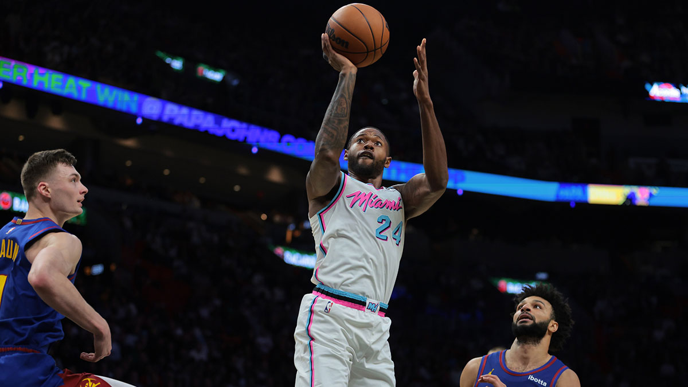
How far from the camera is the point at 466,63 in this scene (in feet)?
92.0

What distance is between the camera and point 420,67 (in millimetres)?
3832

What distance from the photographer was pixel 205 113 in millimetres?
17703

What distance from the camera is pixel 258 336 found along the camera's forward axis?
583 inches

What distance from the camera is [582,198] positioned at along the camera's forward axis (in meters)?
22.6

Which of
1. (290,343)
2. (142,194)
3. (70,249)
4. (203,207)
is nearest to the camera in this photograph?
(70,249)

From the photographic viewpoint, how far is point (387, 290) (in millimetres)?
3721

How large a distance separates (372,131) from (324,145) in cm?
48

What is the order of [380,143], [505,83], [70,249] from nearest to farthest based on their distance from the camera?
[70,249], [380,143], [505,83]

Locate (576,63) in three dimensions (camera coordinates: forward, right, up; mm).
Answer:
(27219, 9375, 5248)

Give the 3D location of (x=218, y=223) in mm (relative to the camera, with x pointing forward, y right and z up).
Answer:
(19609, -3640, -883)

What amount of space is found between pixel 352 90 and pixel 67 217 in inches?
65.0

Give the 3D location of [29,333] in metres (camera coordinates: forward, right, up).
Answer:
(3.07, -1.43, -0.64)

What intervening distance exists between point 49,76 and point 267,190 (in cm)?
948

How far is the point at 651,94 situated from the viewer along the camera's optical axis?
26.1 m

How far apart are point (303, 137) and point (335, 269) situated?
15.8 meters

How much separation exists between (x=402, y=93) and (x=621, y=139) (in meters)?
9.37

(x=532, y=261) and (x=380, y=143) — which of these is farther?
(x=532, y=261)

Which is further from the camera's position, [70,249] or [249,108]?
[249,108]

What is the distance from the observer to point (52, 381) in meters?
3.07

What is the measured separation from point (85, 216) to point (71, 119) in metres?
3.11

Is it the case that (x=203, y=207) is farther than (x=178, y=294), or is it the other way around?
(x=203, y=207)

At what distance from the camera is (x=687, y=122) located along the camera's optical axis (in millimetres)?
27375
